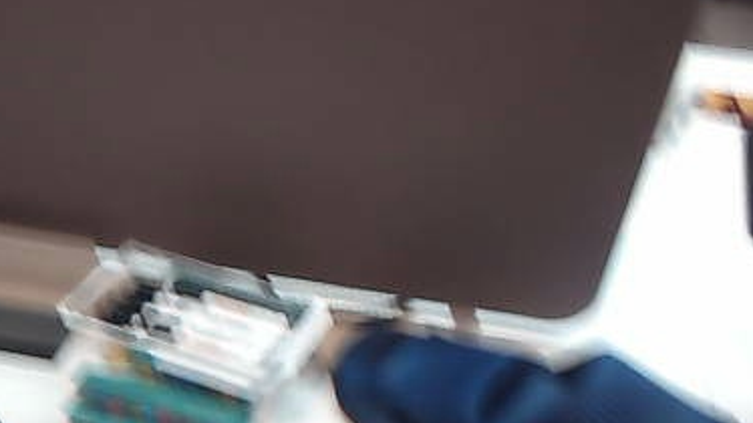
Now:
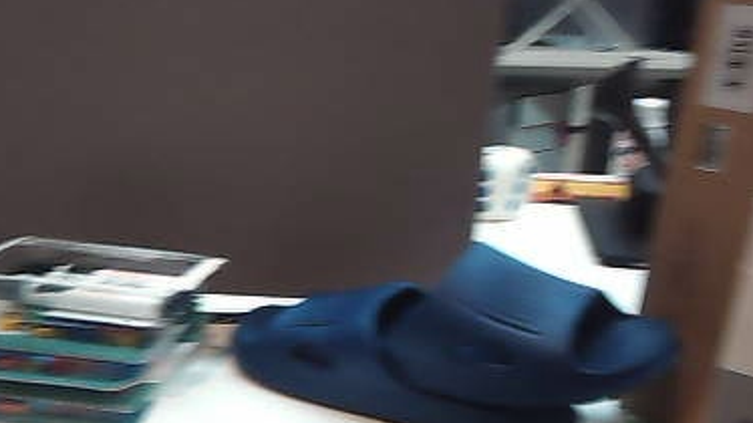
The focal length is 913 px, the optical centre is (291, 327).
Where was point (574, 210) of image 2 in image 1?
[743, 139]
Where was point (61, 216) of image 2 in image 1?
[174, 200]
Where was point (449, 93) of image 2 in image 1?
[607, 132]
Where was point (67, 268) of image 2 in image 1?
[176, 291]
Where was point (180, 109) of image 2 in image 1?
[303, 116]
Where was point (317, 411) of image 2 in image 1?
out of view
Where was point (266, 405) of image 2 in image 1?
out of view
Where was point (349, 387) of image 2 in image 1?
out of view
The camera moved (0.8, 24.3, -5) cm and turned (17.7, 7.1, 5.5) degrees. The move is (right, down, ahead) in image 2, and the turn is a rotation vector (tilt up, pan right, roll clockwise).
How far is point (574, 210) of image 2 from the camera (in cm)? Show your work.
In image 1: (743, 139)
Lens distortion: small
With the camera's turn undone = (743, 139) rotated by (-17.7, -7.1, -5.5) degrees = (596, 392)
Parallax in y = 392 - 210 = 182 px
Pixels from centre = 392 - 327 = 65 px
Depth = (focal length * move down - pixels from centre * move ahead) / parallax = (913 * 24.3 - 65 * (-5)) / 182 = (22185.9 - (-325)) / 182 = 22510.9 / 182 = 123.7 cm
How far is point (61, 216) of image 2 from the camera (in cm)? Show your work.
In image 1: (174, 200)
Lens distortion: small
With the camera's turn undone = (174, 200) rotated by (-17.7, -7.1, -5.5) degrees = (56, 503)
Parallax in y = 503 - 216 = 287 px
Pixels from centre = 503 - 327 = 176 px
Depth = (focal length * move down - pixels from centre * move ahead) / parallax = (913 * 24.3 - 176 * (-5)) / 287 = (22185.9 - (-880)) / 287 = 23065.9 / 287 = 80.4 cm
